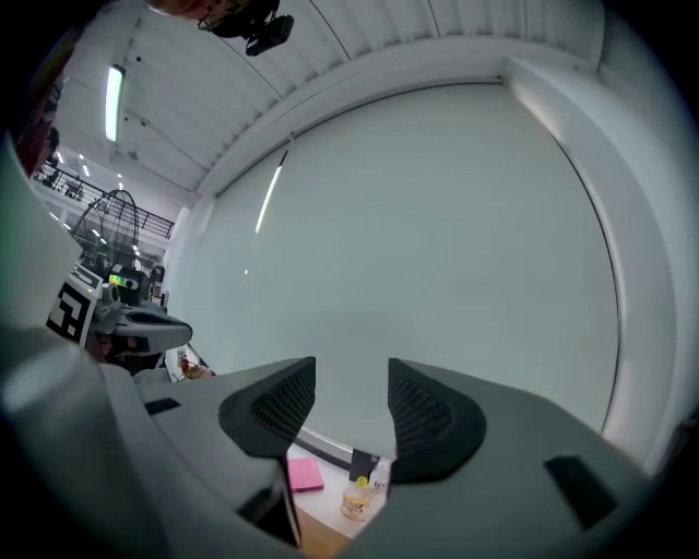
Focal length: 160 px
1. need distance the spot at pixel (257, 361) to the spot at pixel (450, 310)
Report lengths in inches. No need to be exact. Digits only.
35
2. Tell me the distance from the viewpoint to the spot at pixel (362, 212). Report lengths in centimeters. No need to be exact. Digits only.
66
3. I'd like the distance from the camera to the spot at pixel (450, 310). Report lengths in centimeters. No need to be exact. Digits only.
44
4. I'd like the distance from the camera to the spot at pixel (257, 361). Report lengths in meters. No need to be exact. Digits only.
0.72
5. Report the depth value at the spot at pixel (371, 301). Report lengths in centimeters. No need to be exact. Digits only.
55
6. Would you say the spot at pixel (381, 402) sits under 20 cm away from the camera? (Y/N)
N
